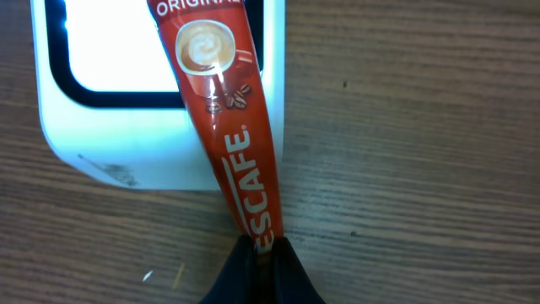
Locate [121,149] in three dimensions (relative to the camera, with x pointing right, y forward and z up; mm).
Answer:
(-53, 98, 1)

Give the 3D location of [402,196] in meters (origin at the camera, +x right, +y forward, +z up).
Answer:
(0.076, 0.153, -0.026)

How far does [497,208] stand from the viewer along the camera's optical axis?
0.152 metres

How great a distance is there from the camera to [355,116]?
163mm

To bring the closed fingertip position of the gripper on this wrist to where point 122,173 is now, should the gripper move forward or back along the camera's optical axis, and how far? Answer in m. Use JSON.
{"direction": "forward", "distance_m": 0.018}

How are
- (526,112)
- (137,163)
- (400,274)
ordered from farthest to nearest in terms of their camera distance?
1. (526,112)
2. (400,274)
3. (137,163)

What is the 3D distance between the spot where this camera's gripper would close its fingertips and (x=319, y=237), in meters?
0.061

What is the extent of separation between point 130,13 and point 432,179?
6.54 inches

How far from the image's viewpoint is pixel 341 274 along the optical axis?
0.143 m

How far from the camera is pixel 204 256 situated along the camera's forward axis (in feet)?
0.474

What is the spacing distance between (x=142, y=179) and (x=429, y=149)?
15.6 cm

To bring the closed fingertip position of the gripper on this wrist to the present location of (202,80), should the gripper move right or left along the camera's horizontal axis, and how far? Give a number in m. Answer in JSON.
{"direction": "left", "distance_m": 0.017}

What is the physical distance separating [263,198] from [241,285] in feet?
0.082

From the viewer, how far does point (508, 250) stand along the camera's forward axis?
0.482 ft

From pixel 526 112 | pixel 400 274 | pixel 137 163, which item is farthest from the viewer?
pixel 526 112

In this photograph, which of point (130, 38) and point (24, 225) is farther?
point (24, 225)

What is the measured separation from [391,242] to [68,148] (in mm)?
155

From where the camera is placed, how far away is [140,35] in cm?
9.1

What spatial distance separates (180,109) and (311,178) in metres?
0.088

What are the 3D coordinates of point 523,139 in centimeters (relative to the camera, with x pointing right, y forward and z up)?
(15.3, 16.2, 0.7)

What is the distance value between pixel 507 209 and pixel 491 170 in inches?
0.89

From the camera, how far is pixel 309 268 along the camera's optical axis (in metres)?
0.144

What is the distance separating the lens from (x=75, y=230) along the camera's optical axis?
5.76 inches

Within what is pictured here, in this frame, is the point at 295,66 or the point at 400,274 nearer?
the point at 400,274

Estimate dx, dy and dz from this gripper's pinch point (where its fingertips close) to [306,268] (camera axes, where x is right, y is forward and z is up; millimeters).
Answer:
(21, 49, -27)

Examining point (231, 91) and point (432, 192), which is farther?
point (432, 192)

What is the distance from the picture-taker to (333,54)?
0.173 m
